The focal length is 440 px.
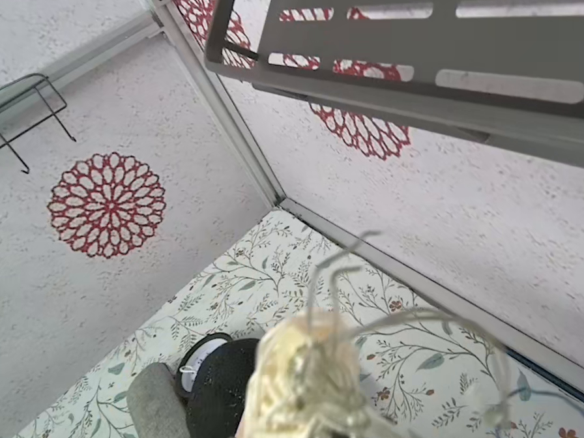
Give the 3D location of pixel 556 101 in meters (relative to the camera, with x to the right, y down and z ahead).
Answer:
(0.104, -0.043, 0.154)

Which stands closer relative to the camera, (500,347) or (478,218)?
(478,218)

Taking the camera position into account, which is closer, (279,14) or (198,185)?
(279,14)

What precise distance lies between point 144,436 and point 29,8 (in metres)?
0.56

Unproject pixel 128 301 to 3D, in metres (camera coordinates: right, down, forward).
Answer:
(-0.285, 0.136, 0.863)

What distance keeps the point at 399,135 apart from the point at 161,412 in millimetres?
434

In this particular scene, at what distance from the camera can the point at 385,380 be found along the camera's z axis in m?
0.50

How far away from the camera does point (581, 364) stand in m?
0.42

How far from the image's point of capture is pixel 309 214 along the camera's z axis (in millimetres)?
828

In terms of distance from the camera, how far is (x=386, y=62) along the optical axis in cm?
23.8

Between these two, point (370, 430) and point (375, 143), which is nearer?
point (370, 430)

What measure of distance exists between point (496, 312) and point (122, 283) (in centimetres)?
64.3

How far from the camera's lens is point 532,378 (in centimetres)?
41.7

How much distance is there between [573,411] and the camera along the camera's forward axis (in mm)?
377

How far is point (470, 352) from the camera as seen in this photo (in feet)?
1.54

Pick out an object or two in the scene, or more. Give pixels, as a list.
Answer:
- cream ball (304, 394)

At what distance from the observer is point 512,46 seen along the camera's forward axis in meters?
0.17

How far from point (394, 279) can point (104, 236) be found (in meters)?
0.50
